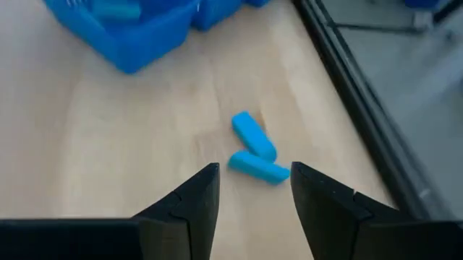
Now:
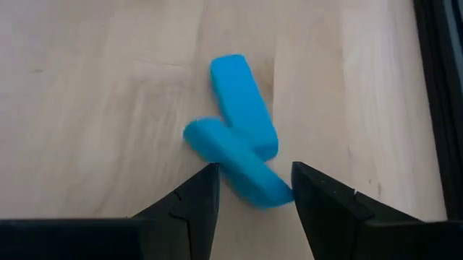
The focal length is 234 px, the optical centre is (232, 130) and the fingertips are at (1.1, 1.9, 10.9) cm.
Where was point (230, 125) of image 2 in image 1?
[253, 149]
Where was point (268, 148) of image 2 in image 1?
[273, 153]
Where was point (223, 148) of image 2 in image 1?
[250, 164]
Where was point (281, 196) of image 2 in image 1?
[287, 174]
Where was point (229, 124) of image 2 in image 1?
[252, 149]
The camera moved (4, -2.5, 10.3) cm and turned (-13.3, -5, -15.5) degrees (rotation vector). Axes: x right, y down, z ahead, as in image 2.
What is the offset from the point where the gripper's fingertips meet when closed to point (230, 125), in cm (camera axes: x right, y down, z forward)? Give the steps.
In image 1: (253, 149)
Lens distortion: small
With the camera's turn undone = (253, 149) rotated by (13.3, 5, 15.5) degrees = (275, 103)
Parallax in x = 275 − 230 = 45 px
Pixels from centre = 275 − 232 = 43 px
Depth = (focal length × move right − pixels from centre × move ahead) ÷ parallax = (234 × 4 − 43 × 10.3) ÷ 45 = (936 − 442.9) ÷ 45 = 493.1 ÷ 45 = 11.0 cm
Right of the camera = (x − centre x) × depth ÷ focal length = (230 − 232) × 11.0 ÷ 234 = -0.1 cm
Down from the camera = (y − centre y) × depth ÷ focal length = (125 − 130) × 11.0 ÷ 234 = -0.2 cm
From the fingertips = (right, down, depth) − fingertips = (-0.1, -0.2, 11.0) − (1.1, 1.9, 10.9) = (-1.2, -2.1, 0.1) cm
Between the fingers? no
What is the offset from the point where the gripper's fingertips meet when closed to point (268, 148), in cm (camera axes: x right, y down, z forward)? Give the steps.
In image 1: (273, 153)
Lens distortion: small
With the camera's turn undone = (273, 153) rotated by (13.3, 5, 15.5) degrees = (294, 112)
Parallax in y = 112 − 148 = -36 px
Pixels from centre = 112 − 130 = -18 px
Depth = (focal length × move down − pixels from centre × move ahead) ÷ parallax = (234 × (-2.5) − (-18) × 10.3) ÷ (-36) = (-585 − (-185.4)) ÷ (-36) = -399.6 ÷ (-36) = 11.1 cm
Right of the camera = (x − centre x) × depth ÷ focal length = (268 − 232) × 11.1 ÷ 234 = 1.7 cm
Down from the camera = (y − centre y) × depth ÷ focal length = (148 − 130) × 11.1 ÷ 234 = 0.9 cm
From the fingertips = (right, down, depth) − fingertips = (1.7, 0.9, 11.1) − (1.1, 1.9, 10.9) = (0.6, -1.0, 0.2) cm
Between the fingers? maybe
